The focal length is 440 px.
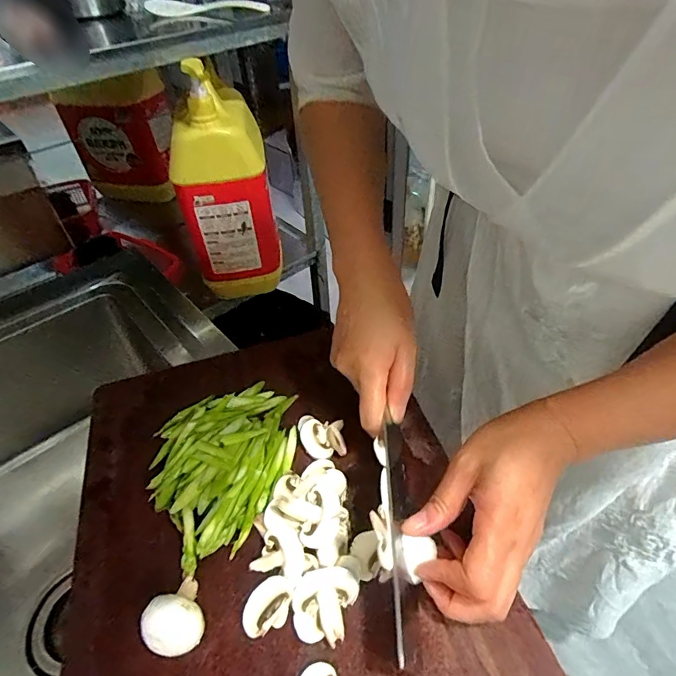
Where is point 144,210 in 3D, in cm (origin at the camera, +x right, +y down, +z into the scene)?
(-44.0, -29.1, 100.5)

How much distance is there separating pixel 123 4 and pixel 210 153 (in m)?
0.285

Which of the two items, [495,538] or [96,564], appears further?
[96,564]

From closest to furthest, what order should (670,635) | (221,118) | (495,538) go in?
(495,538), (221,118), (670,635)

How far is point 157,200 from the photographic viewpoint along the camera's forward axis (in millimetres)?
1023

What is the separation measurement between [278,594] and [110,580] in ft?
0.389

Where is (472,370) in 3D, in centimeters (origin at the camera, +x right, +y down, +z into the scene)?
(16.2, 3.9, 52.7)

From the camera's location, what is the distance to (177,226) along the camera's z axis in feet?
3.490

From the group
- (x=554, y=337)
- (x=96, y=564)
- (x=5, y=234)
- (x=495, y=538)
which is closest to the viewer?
(x=495, y=538)

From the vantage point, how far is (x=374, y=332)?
327mm

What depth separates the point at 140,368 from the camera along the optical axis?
0.643 m

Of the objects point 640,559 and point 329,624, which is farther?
point 640,559

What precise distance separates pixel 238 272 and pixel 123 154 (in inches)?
18.10

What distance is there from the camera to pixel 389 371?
0.329 meters

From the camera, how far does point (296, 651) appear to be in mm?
265

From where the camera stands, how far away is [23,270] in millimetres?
827

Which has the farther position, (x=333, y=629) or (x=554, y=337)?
(x=554, y=337)

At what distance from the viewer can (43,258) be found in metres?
0.864

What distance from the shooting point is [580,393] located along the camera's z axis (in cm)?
29.1

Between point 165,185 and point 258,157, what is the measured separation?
1.498 feet

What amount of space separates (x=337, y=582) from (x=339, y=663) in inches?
1.64

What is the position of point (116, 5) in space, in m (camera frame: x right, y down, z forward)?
(-0.331, -0.499, 0.659)

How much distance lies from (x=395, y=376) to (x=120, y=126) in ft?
2.922
